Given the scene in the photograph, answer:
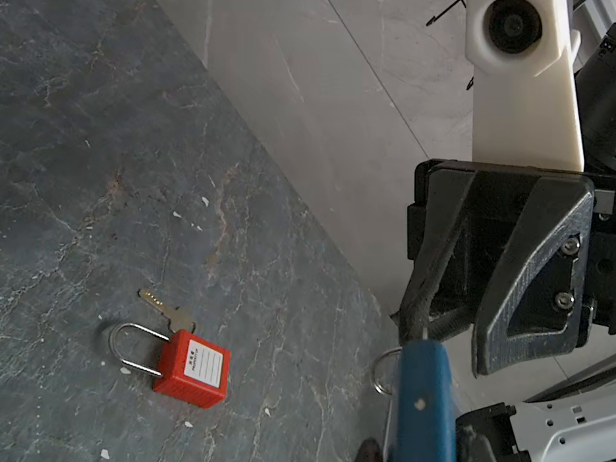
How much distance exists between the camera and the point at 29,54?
42.3 cm

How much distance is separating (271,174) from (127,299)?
0.302 metres

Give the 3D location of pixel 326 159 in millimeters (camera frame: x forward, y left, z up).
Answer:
(699, -34, 105)

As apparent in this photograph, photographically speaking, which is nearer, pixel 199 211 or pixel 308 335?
pixel 199 211

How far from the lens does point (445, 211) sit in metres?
0.158

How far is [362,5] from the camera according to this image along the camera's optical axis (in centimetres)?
60.5

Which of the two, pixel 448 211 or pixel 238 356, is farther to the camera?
pixel 238 356

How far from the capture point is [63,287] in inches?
13.41

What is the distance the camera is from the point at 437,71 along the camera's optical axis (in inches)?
23.69

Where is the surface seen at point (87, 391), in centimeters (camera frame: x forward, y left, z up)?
(31.6, 12.6, -9.1)

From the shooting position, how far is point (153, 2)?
62.2 cm

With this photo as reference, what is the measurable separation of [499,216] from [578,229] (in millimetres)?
31

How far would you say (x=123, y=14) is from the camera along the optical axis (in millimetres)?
554

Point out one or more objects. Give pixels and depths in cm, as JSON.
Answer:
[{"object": "key", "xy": [166, 310], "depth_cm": 39.0}]

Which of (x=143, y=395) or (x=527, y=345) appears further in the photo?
(x=143, y=395)

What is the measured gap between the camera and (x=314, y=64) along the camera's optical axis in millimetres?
654

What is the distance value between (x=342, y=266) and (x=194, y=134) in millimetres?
260

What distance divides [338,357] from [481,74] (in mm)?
422
